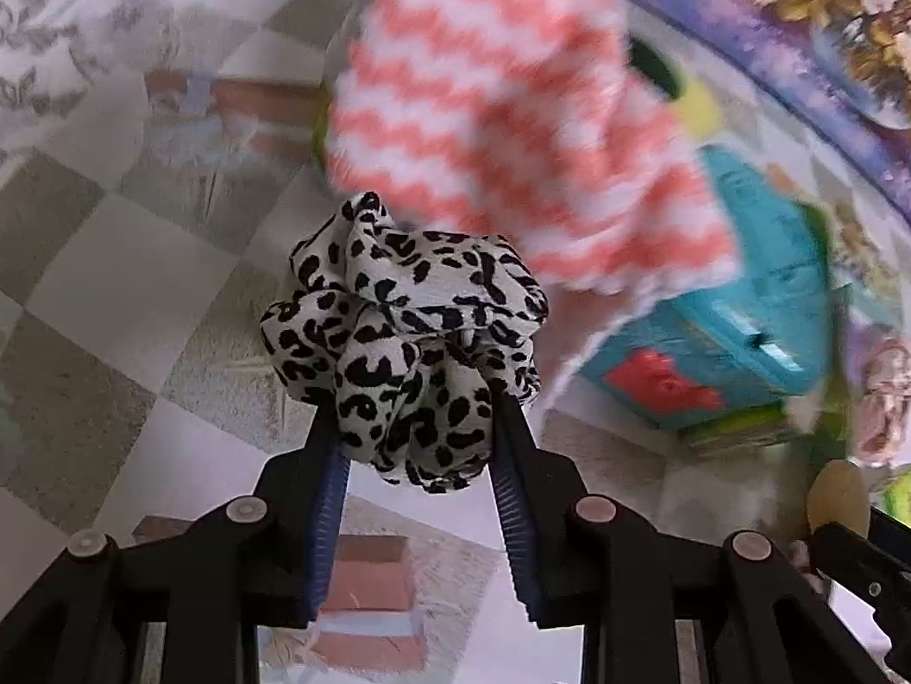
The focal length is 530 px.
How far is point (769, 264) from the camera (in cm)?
14.6
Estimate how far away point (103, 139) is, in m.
0.203
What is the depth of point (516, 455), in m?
0.090
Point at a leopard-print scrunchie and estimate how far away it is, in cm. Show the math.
Location: (406, 347)
Endpoints: (338, 431), (475, 236)
Span in pixels = √((475 − 338)² + (431 − 236)²) = 238 px
True span ≈ 5.0 cm
Depth = focal length × true span ÷ span in pixels = 530 × 5.0 ÷ 238 = 11.1 cm
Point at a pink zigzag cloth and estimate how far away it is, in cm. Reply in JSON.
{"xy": [502, 87], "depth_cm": 15.0}
